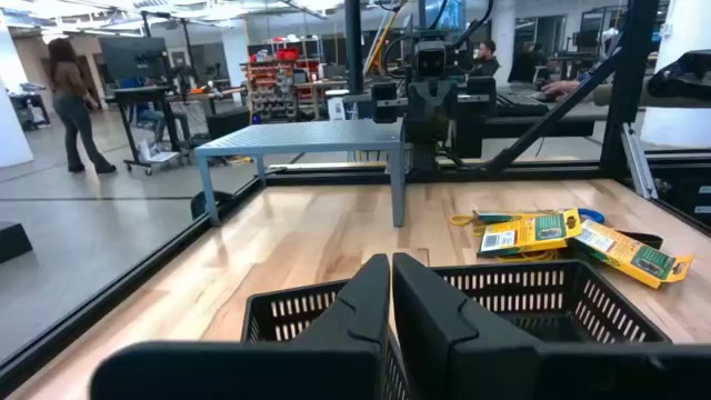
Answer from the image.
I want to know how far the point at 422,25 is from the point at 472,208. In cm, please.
approx. 30.9 cm
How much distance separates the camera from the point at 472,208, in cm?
approx. 60.5 cm
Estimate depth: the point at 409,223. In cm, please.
approx. 56.6 cm
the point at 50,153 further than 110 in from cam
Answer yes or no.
yes
